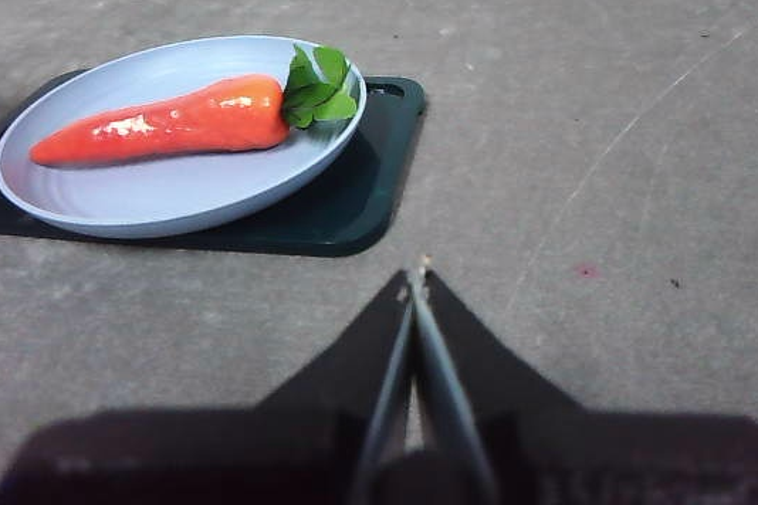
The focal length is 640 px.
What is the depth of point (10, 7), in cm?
59.8
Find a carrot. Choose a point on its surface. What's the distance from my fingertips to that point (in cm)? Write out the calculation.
Where the fingertips would meet: pixel (419, 316), depth ≈ 12.3 cm
Carrot: pixel (237, 114), depth ≈ 34.0 cm
Ahead = object depth - fingertip depth = 34.0 - 12.3 = 21.7 cm
Right of the fingertips ≈ -9.5 cm
Down from the fingertips ≈ -5.5 cm
Total distance = √(ahead² + right² + down²) = √(21.7² + (-9.5)² + (-5.5)²) = 24.3 cm
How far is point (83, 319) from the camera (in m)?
0.282
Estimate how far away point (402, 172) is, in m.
0.346
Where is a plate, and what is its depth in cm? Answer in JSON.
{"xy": [183, 193], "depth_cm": 33.5}
